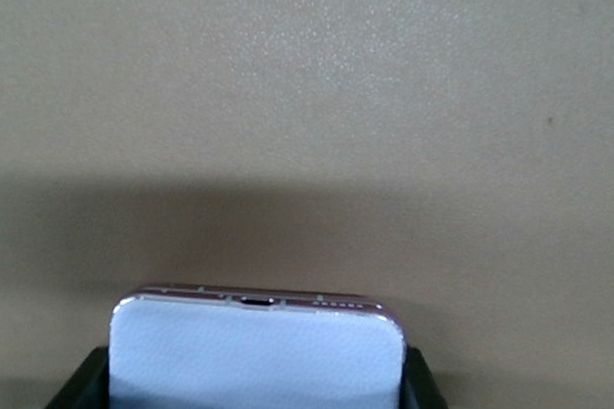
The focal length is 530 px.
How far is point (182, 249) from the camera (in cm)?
14.5
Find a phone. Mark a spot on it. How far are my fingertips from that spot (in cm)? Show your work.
Where the fingertips would meet: at (255, 366), depth ≈ 16.4 cm
Phone: at (239, 389), depth ≈ 13.0 cm
Ahead = object depth − fingertip depth = 13.0 − 16.4 = -3.4 cm
Right of the fingertips ≈ -0.2 cm
Down from the fingertips ≈ -0.7 cm
Distance = √(ahead² + right² + down²) = √((-3.4)² + (-0.2)² + (-0.7)²) = 3.5 cm
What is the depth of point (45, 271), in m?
0.144
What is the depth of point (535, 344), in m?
0.148
